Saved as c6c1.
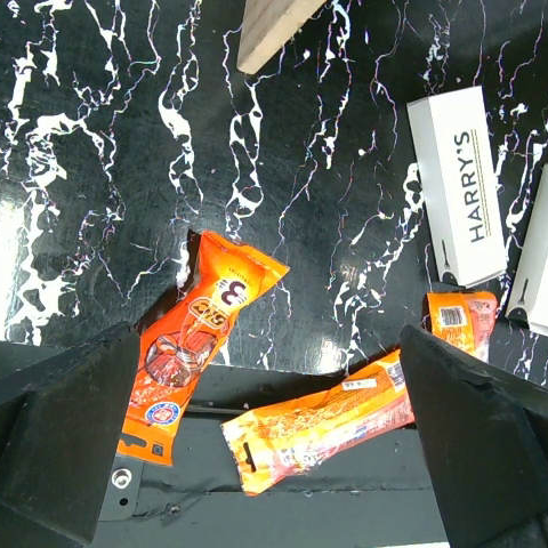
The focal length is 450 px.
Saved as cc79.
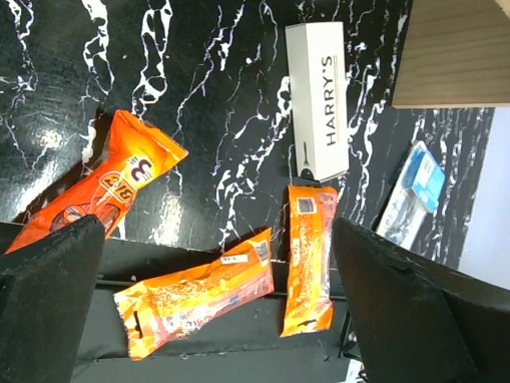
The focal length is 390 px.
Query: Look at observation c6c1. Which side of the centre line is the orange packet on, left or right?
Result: Left.
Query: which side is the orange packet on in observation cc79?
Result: Left.
